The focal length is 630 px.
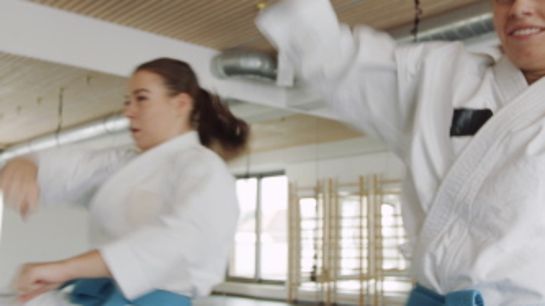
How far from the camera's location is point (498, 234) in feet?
2.68

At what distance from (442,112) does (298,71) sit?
0.80 feet

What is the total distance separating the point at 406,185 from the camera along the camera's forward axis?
39.8 inches

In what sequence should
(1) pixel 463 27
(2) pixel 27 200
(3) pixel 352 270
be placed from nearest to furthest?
(2) pixel 27 200 < (1) pixel 463 27 < (3) pixel 352 270

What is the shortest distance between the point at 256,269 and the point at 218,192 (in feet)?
14.8

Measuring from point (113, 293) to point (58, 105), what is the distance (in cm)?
474

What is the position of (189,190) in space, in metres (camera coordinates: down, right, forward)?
(0.10, -0.23, 1.73)

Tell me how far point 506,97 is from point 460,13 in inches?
172

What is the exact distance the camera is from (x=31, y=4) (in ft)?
17.3

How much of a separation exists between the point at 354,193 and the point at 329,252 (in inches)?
24.6

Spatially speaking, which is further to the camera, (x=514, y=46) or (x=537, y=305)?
(x=514, y=46)

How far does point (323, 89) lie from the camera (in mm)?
1039

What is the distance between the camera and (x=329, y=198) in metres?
6.24

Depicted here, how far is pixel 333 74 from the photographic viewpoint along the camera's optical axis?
101 centimetres

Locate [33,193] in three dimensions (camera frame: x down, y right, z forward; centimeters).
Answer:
(11, -62, 170)

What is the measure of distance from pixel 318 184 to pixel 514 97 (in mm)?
5382

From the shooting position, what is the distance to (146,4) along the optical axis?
525cm

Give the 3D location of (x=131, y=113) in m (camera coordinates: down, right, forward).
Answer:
(-0.13, -0.45, 2.06)

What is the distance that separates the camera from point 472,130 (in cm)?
93

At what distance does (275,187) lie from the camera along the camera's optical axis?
248 inches

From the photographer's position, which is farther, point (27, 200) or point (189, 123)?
point (189, 123)

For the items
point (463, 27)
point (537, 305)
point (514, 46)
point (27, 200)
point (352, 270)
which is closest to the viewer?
point (537, 305)
